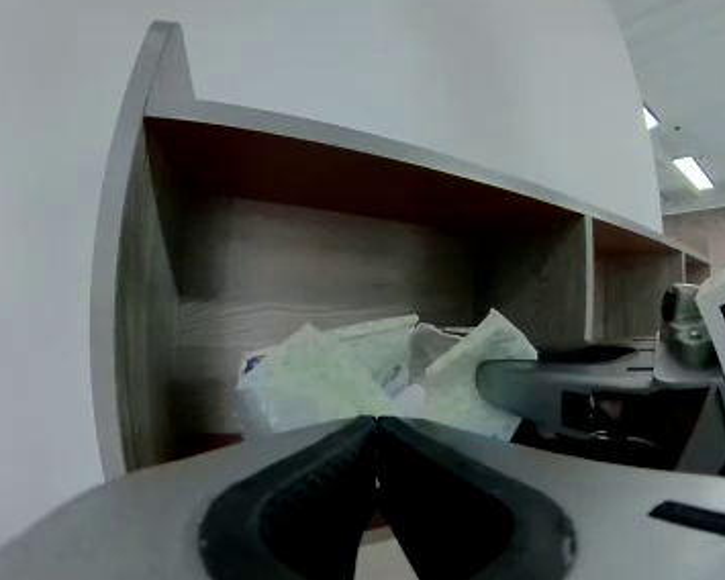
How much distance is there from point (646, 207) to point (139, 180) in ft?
2.840

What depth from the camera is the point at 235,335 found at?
246mm

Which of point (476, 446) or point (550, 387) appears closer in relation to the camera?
point (476, 446)

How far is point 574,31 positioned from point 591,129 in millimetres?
262

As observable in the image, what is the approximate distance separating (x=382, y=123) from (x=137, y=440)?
1.055 ft

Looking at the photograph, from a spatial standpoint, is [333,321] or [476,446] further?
[333,321]

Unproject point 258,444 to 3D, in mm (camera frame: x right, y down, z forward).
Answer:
(-32, 48, 88)

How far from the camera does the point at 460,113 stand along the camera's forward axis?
1.070 ft

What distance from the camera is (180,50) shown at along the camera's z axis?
126mm

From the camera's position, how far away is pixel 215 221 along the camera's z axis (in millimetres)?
236

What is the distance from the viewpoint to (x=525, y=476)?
2.54 inches

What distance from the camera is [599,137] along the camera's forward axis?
454 mm

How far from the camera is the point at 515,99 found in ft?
1.192

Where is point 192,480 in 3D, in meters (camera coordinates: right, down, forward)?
(-0.042, 0.048, 0.065)

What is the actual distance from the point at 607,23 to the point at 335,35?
0.899m

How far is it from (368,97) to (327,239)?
15.8 centimetres

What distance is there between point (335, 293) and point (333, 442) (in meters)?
0.192

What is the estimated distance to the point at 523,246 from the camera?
270 millimetres

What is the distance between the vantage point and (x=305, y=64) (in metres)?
0.257

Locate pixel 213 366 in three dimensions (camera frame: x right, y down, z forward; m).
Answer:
(-0.123, 0.064, 0.240)

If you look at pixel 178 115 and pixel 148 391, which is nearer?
pixel 178 115

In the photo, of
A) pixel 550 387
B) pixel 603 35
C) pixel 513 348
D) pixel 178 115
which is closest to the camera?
pixel 178 115

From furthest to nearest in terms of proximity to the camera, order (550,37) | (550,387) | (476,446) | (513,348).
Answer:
(550,37)
(513,348)
(550,387)
(476,446)
